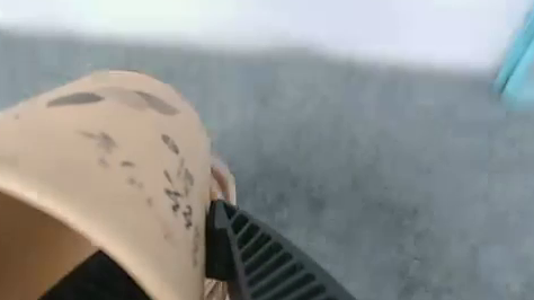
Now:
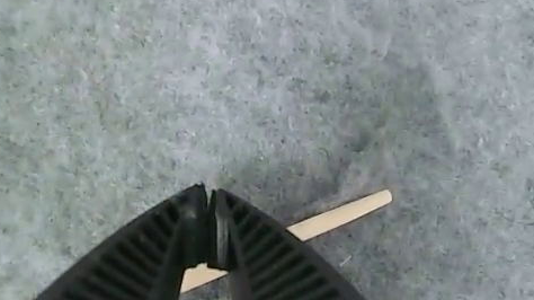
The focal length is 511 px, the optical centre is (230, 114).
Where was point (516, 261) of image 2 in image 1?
out of view
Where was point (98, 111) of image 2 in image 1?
out of view
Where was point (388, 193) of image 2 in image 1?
out of view
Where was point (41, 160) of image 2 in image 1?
out of view
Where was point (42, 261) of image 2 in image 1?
out of view
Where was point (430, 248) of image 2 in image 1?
out of view
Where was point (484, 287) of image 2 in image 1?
out of view
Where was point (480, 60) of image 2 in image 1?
out of view
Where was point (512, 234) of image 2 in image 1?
out of view
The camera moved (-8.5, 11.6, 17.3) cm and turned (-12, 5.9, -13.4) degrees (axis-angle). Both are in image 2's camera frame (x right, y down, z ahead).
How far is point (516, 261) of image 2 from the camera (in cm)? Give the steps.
Same point in image 1: out of view, so can't triangulate
Depth by eye ≈ 17.3 cm
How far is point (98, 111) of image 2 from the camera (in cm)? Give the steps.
Same point in image 1: out of view, so can't triangulate
Depth by eye ≈ 15.6 cm
